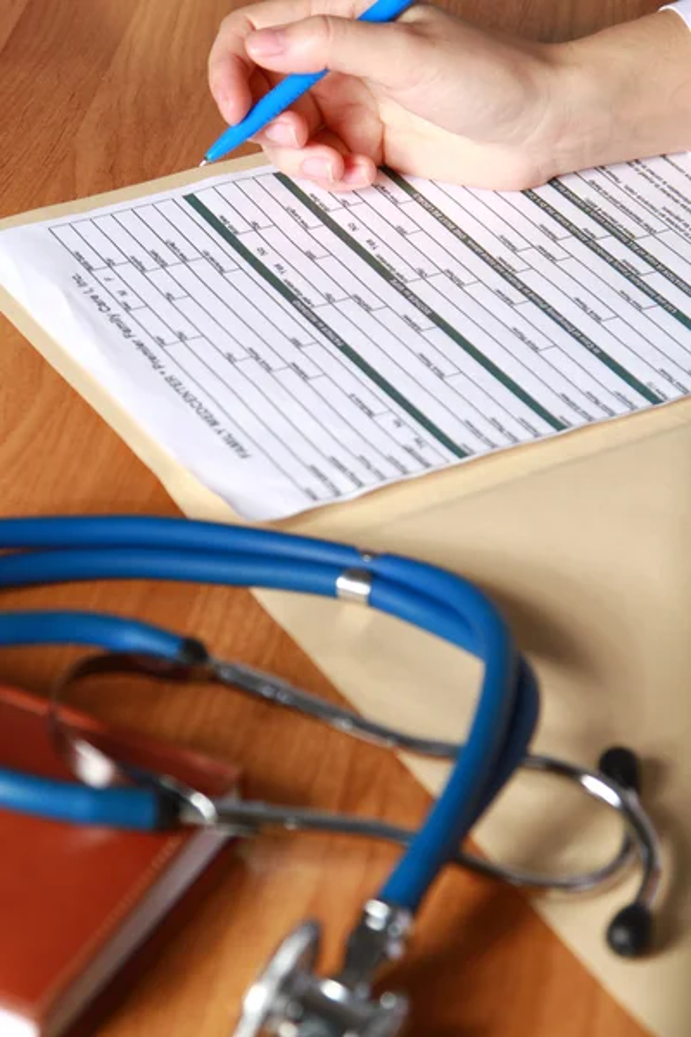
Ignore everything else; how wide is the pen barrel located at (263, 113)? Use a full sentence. The real-world width of the pen barrel located at (263, 113) is close to 0.3 inches.
